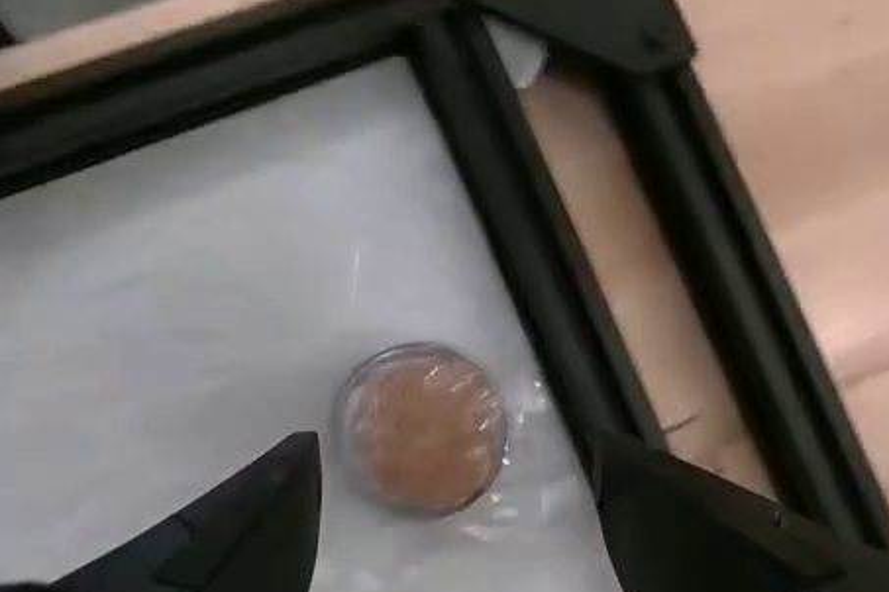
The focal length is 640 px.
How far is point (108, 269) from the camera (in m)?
0.199
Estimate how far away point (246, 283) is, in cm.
20.2
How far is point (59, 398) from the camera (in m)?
0.194
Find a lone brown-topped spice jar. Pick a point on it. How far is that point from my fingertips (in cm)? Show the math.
Where the fingertips would meet: pixel (464, 458), depth: about 10.9 cm
Lone brown-topped spice jar: pixel (422, 430), depth: about 14.8 cm
Forward = object depth - fingertip depth = 14.8 - 10.9 = 3.9 cm
Right of the fingertips: about -0.6 cm
Down from the fingertips: about 0.0 cm
Total distance = sqrt(forward^2 + right^2 + down^2) = sqrt(3.9^2 + (-0.6)^2 + 0.0^2) = 3.9 cm
